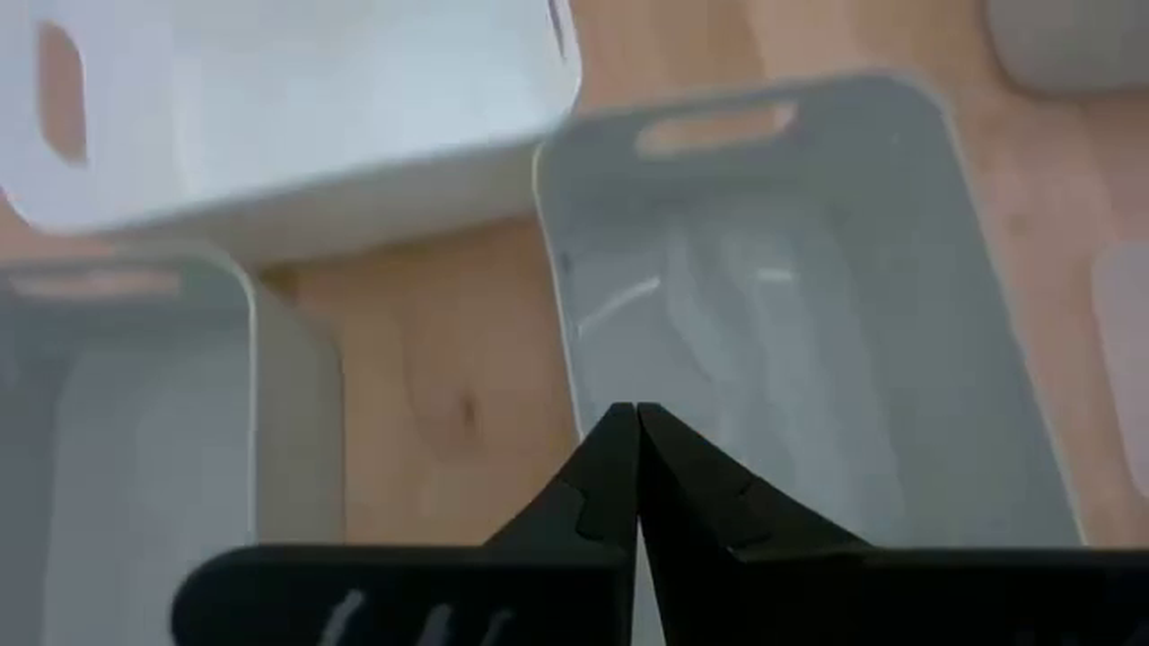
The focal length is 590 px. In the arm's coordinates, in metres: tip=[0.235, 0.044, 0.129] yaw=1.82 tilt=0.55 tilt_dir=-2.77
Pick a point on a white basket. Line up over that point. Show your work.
White basket: at (313, 128)
Going straight down, the gripper lands at: (622, 433)
Offset right in the image: about -0.144 m
Offset up in the image: about 0.141 m
Image right, in the arm's axes = (cos(yaw), sin(yaw)) = (cos(1.82), sin(1.82)) = (-0.247, 0.969)
Image up, in the arm's axes = (-sin(yaw), cos(yaw)) = (-0.969, -0.247)
Move = offset right * image right + offset up * image up = -0.144 * (-0.247, 0.969) + 0.141 * (-0.969, -0.247) = (-0.101, -0.174) m
Target = tip + move = (0.235, 0.044) + (-0.101, -0.174) = (0.134, -0.130) m
Distance to move = sqrt((-0.101)^2 + (-0.174)^2) = 0.201 m
Lined up before moving (within 0.02 m)? 0.201 >= 0.02, so no
